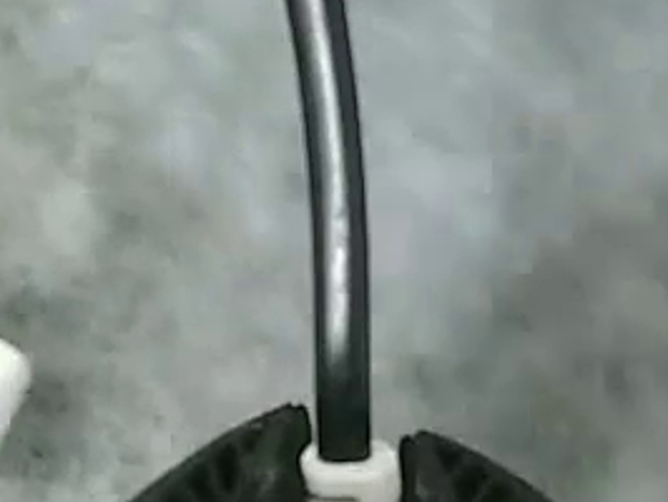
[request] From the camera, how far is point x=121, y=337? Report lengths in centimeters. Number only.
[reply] 17.4
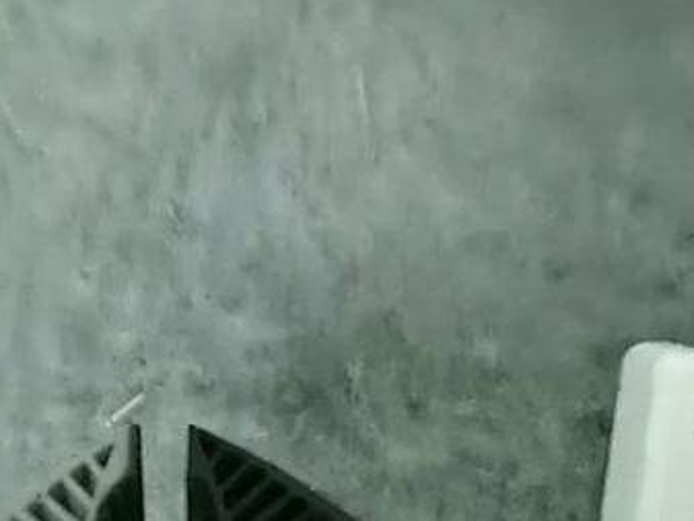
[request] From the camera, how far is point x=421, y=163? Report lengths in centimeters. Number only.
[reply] 16.2
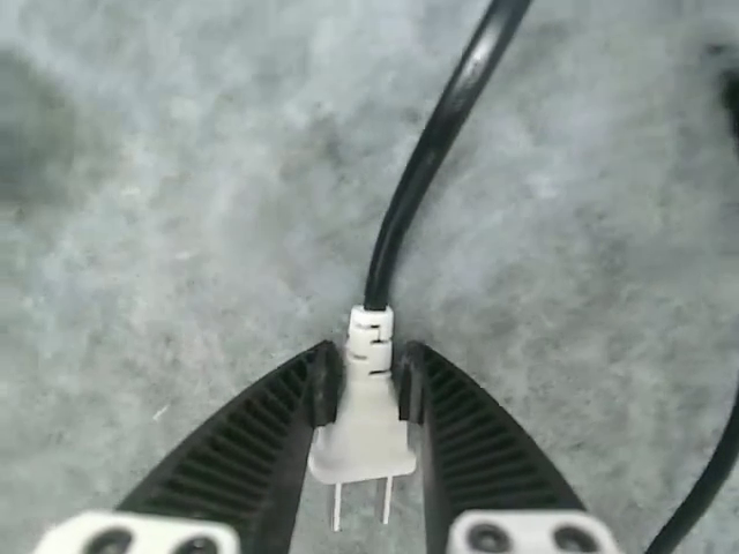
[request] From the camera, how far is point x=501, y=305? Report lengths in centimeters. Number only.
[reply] 12.4
